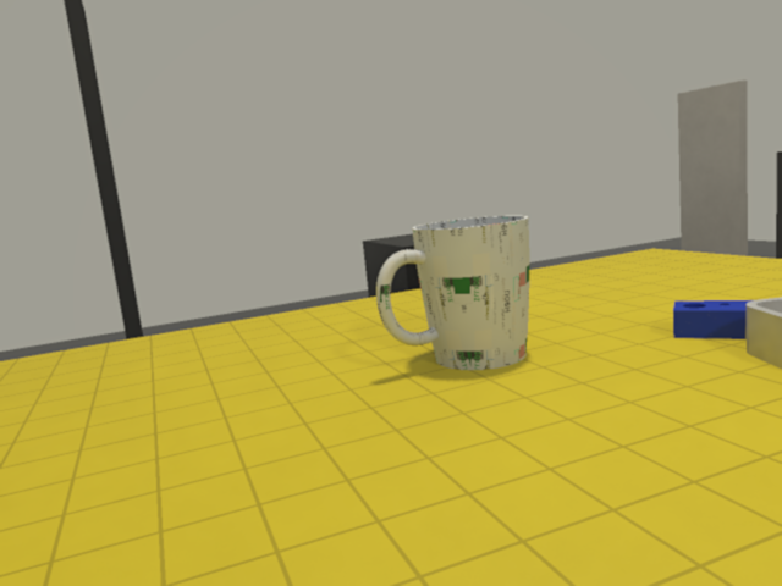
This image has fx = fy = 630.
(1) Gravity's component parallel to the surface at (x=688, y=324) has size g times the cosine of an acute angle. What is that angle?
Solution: 0 deg.
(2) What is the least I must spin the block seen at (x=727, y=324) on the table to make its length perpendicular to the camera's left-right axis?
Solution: 63 deg.
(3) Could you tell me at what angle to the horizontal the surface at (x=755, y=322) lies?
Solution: 90 deg.
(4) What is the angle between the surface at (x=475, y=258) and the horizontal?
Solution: 88 deg.
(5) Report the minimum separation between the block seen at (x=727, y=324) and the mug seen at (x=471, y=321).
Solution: 11.2 centimeters.
